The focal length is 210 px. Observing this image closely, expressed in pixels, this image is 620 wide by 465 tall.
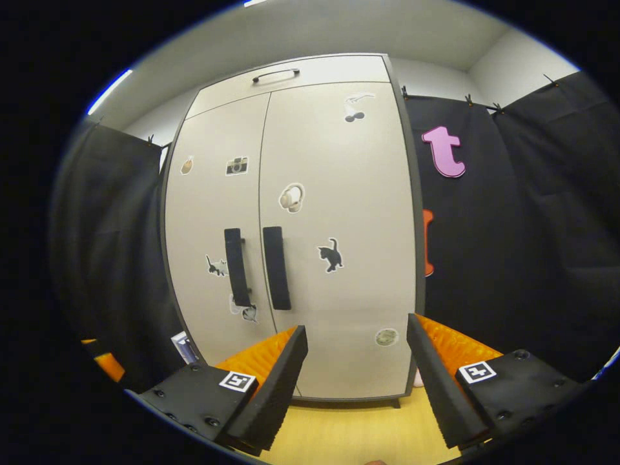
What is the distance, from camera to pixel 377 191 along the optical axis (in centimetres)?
31.8

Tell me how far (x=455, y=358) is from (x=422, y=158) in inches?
38.95

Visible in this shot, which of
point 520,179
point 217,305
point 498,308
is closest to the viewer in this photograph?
point 217,305

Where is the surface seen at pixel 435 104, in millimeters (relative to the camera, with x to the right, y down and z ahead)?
(641, -831, 776)

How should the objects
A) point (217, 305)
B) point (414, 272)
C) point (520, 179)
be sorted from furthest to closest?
point (520, 179) → point (217, 305) → point (414, 272)

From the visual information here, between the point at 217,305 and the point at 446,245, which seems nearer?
the point at 217,305

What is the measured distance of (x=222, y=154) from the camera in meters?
0.378

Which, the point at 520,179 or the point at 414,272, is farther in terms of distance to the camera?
the point at 520,179

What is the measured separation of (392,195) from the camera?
312 mm

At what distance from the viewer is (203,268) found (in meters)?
0.398

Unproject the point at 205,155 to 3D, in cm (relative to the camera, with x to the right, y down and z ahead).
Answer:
(-24.1, -19.0, 38.9)

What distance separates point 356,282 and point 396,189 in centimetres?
18.9

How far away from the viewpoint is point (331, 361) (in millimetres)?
346

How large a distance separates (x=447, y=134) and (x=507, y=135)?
0.368m

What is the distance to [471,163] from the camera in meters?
0.741

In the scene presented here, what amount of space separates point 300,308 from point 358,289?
0.113 metres

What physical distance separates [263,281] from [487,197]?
41.37 inches

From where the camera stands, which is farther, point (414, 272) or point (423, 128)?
point (423, 128)

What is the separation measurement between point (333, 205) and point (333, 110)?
21.2cm

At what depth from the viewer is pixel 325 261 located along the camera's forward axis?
1.109 feet

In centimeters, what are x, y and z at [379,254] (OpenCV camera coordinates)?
(11.2, 4.0, 32.0)

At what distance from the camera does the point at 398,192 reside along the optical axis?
31.0 centimetres

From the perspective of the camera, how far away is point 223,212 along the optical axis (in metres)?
0.377
